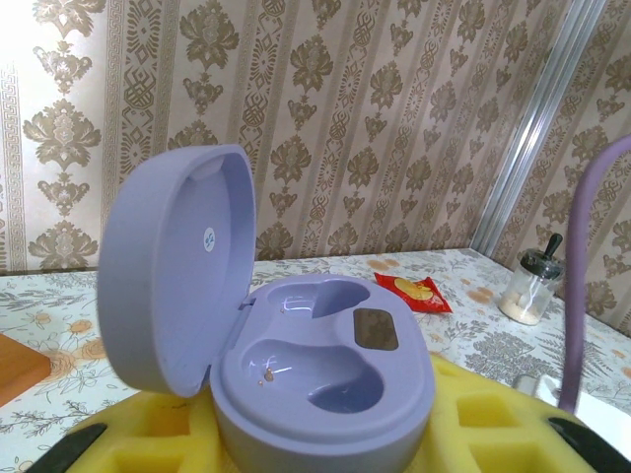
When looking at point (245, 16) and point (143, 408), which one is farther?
point (245, 16)

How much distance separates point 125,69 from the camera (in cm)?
41.2

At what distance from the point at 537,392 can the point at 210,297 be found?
19.4 centimetres

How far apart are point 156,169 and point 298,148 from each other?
0.53 metres

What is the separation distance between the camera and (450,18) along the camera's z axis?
2.001ft

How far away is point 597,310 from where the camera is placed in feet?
2.46

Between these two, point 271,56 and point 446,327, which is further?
point 446,327

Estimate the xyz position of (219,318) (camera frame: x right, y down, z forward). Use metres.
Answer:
(-0.022, 0.018, 0.084)

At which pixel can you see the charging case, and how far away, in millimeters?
(316, 375), 71 millimeters

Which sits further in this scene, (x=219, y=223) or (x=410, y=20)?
(x=410, y=20)

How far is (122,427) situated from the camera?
6.2cm

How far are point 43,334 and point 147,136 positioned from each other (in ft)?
0.78

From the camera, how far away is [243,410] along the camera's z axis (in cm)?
5.7

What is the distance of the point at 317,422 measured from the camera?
0.05m

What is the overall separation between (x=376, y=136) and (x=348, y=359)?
60.3 cm

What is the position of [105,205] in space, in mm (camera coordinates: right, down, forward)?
(-257, -38, 460)

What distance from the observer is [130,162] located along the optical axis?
455mm

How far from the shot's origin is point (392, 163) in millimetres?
684
